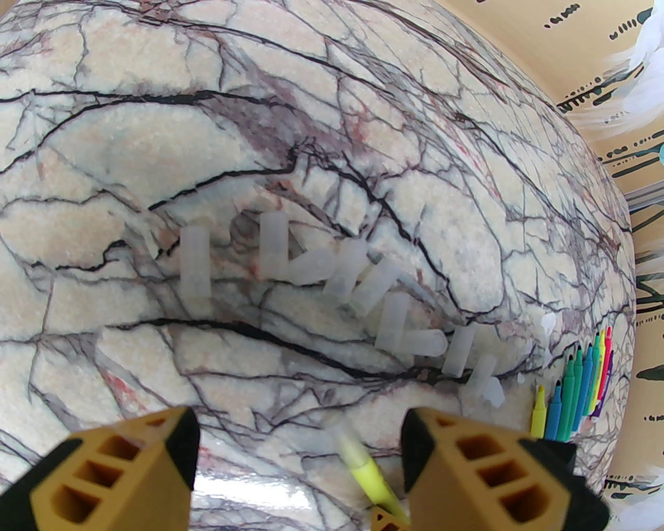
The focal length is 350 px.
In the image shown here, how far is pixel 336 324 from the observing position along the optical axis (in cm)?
19.7

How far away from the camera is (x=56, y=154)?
0.508 feet

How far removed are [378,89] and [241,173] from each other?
137mm

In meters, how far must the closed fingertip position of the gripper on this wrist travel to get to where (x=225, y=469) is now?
0.10

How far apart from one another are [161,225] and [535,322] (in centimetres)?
32.5

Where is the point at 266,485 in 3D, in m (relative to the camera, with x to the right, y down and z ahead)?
(-0.020, 0.132, 0.164)

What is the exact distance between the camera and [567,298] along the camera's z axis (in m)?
0.30

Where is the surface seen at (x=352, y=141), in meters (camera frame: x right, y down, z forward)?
(0.034, -0.077, 0.225)

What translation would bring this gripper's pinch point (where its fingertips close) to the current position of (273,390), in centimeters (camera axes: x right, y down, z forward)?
(-1.0, 2.8, 8.5)

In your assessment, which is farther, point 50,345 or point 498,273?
point 498,273

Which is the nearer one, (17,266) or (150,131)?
(17,266)

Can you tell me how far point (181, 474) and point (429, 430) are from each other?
0.211 ft

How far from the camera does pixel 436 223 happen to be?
238mm

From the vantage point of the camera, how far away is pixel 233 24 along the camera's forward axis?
0.21 meters

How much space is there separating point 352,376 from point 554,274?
270 millimetres

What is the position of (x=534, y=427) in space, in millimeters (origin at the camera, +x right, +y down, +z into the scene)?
(228, 169, 242)

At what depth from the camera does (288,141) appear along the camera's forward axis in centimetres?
20.7

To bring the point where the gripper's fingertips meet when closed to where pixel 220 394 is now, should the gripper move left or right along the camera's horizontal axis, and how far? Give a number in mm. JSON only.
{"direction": "left", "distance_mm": 37}

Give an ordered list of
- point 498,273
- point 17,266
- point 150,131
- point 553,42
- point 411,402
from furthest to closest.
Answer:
point 553,42 > point 498,273 > point 411,402 > point 150,131 > point 17,266

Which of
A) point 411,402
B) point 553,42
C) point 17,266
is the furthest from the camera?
point 553,42

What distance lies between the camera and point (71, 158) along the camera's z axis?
15.8cm

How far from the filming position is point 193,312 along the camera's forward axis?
6.71 inches

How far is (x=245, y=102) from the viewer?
202mm

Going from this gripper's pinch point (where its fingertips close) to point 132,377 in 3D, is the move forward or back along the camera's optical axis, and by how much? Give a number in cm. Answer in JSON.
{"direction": "forward", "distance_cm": 6.1}

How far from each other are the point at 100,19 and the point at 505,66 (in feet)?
1.55

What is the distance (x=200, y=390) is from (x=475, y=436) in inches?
5.40

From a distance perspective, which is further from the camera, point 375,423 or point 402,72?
point 402,72
